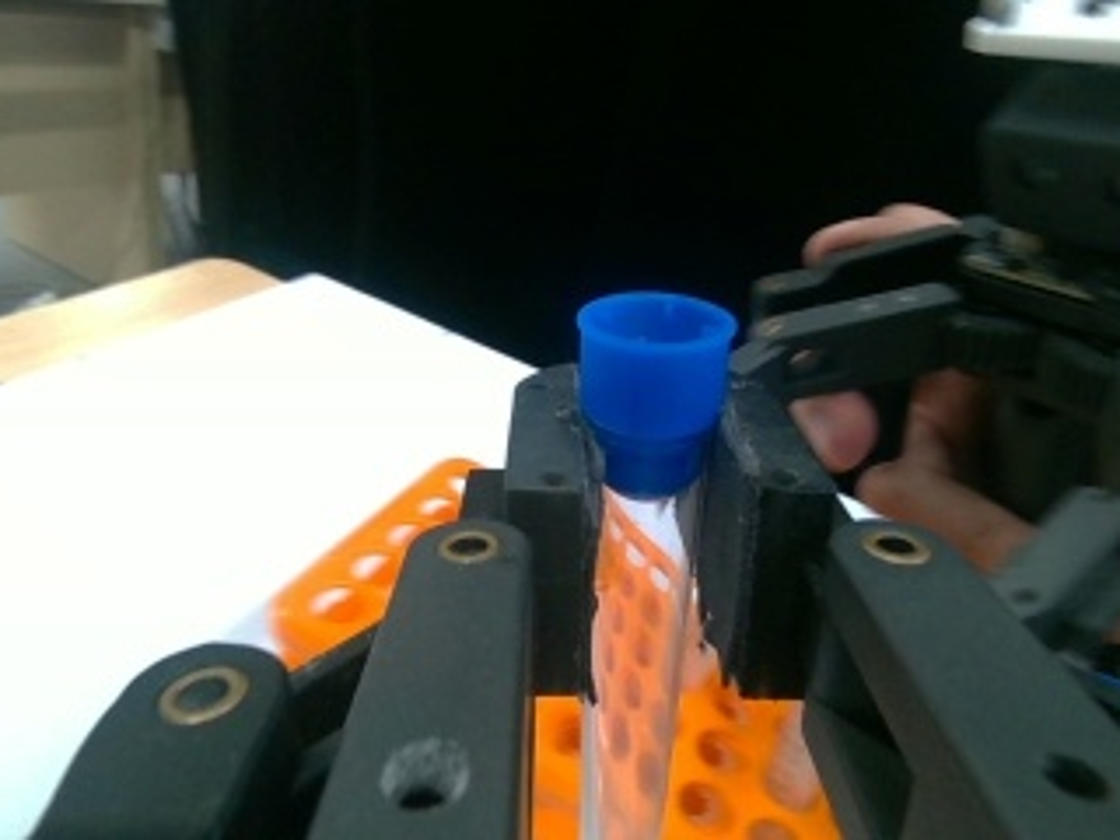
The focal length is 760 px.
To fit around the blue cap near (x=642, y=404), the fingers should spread 1.7 cm.
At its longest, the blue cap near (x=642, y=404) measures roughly 2.6 cm.
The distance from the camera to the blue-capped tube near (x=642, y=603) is 9.6 cm.
